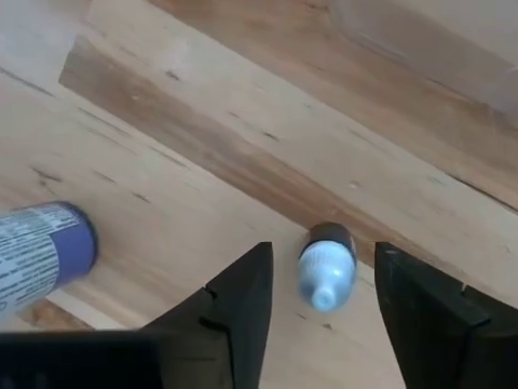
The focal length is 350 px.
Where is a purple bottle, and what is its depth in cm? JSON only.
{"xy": [15, 254], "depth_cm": 11.1}
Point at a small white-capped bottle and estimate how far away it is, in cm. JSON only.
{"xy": [327, 264], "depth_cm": 9.7}
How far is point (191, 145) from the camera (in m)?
0.14
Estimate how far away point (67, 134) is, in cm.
14.2
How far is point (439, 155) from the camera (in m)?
0.12
